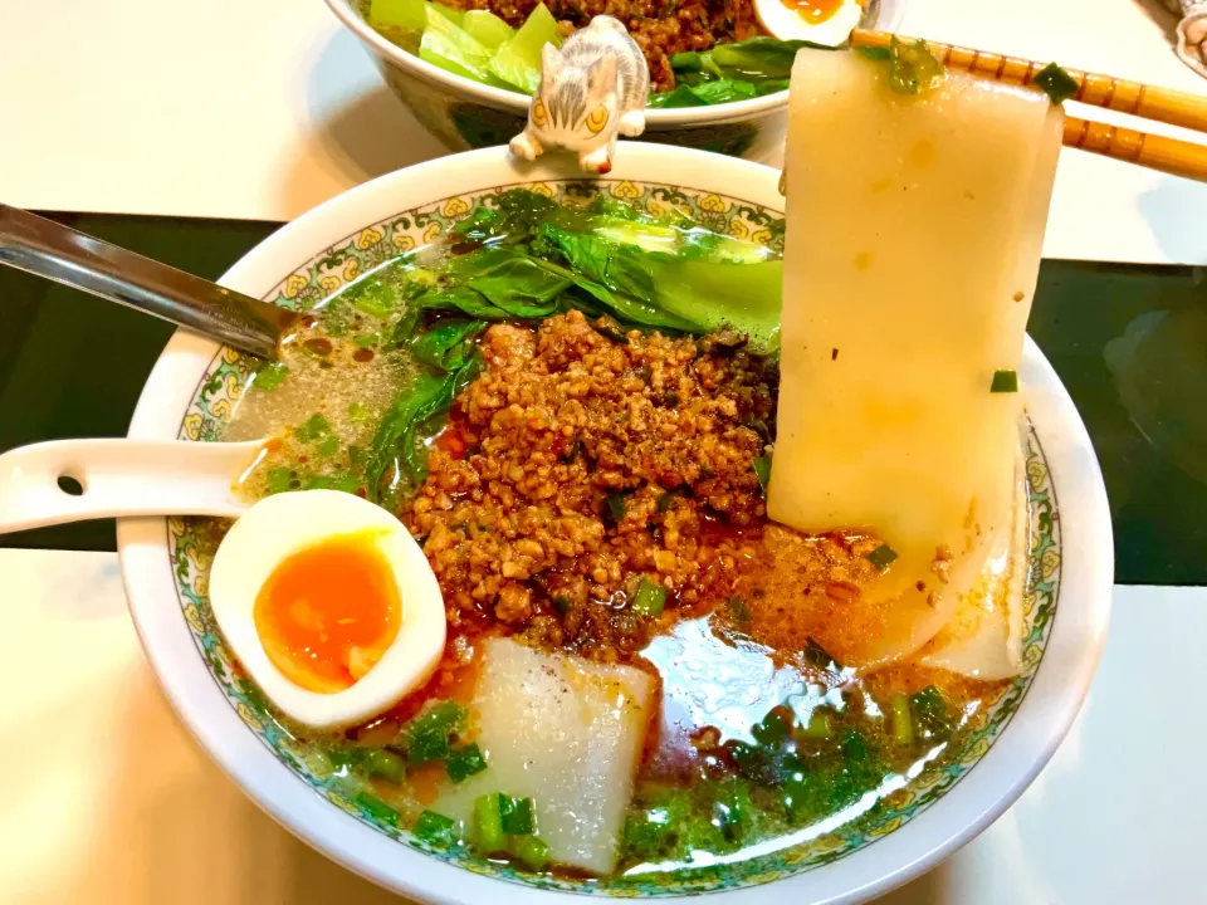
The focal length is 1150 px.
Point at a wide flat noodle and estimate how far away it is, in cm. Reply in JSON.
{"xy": [904, 317], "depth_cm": 20.7}
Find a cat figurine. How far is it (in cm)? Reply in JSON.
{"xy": [587, 96], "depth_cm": 25.4}
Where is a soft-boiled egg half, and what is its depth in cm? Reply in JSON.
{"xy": [328, 606], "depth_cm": 21.5}
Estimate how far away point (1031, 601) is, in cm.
21.9
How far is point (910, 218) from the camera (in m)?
0.197
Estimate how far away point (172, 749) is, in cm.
22.5
